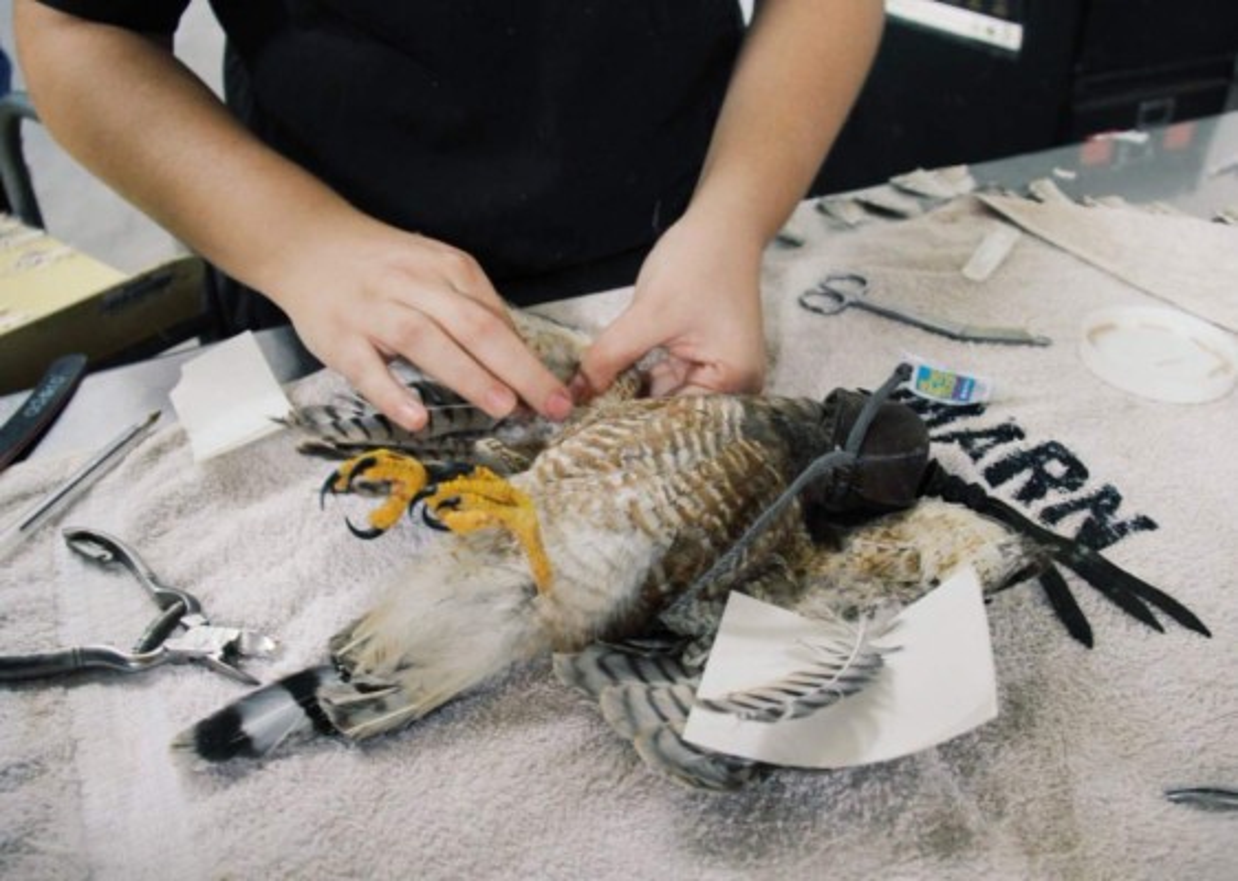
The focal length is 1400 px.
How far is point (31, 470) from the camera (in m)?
0.631
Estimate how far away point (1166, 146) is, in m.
0.937
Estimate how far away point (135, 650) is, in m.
0.540
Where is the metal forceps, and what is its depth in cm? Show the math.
Pixel: (858, 298)
Edge pixels: (805, 291), (1047, 344)
Span in the image = sqrt((1047 - 805)^2 + (344 - 291)^2) = 248 px
Actual span: about 13.5 cm
Depth = focal length * actual span / span in the image = 1400 * 13.5 / 248 = 76.2 cm
